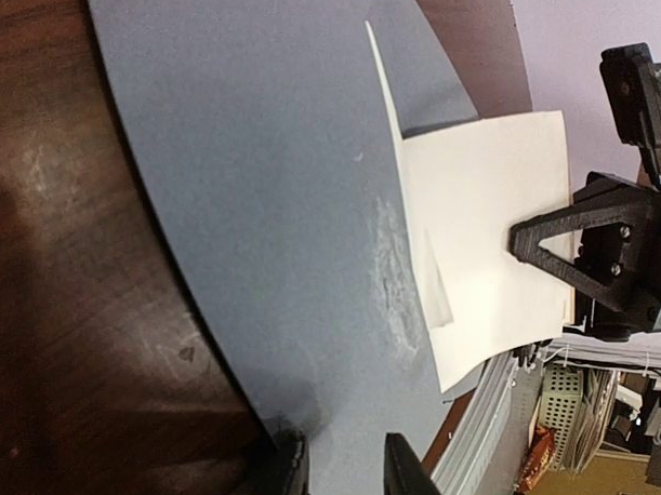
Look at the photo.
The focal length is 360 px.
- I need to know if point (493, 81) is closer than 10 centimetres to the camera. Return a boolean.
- false
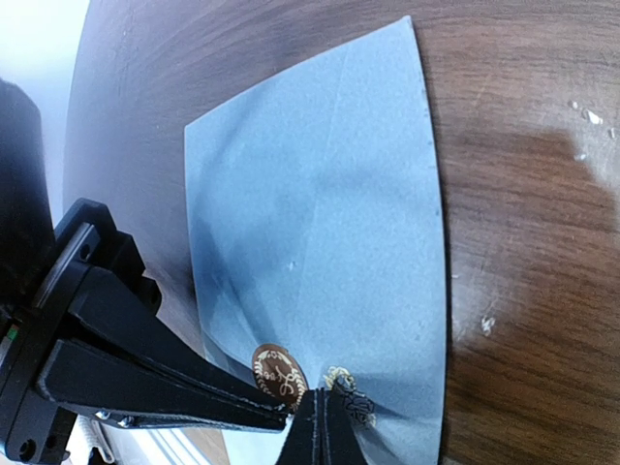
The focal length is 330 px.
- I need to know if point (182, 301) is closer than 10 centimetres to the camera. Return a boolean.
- false
